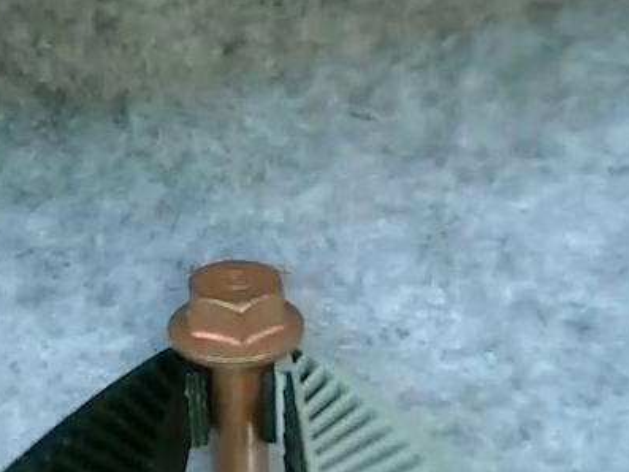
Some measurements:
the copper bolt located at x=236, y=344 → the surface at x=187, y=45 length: 43 millimeters
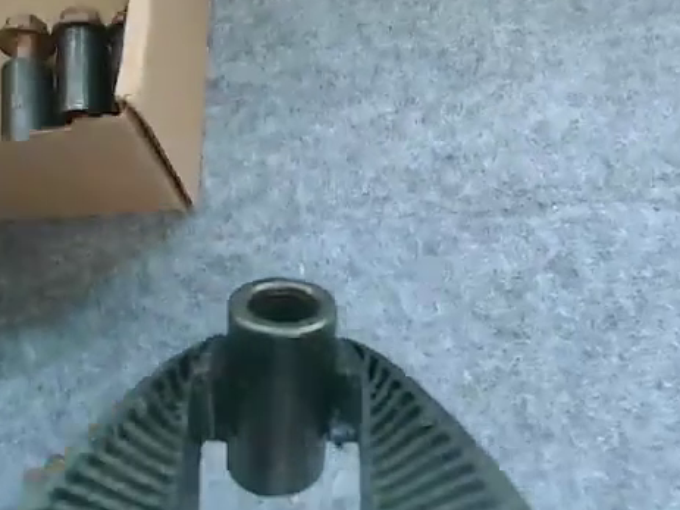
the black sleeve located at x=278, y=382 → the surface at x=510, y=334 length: 115 millimeters
